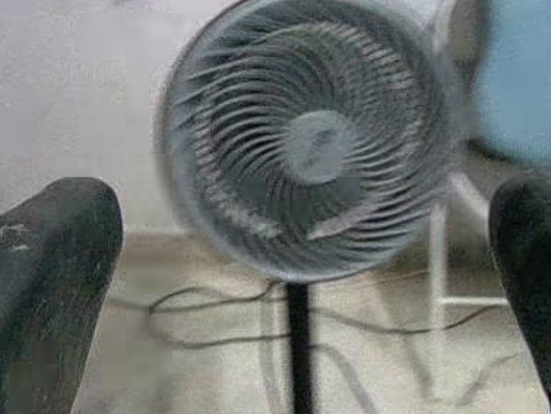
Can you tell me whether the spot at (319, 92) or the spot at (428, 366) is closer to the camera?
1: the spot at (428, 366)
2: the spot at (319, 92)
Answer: 2
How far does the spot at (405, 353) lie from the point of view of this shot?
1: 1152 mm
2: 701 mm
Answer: 1
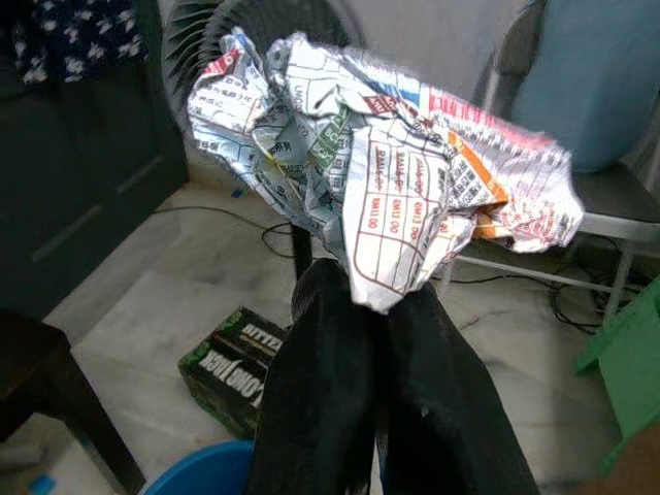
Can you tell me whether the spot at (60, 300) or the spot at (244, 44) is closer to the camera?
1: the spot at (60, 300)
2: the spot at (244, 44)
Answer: 2
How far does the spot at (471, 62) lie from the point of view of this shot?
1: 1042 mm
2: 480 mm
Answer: 1
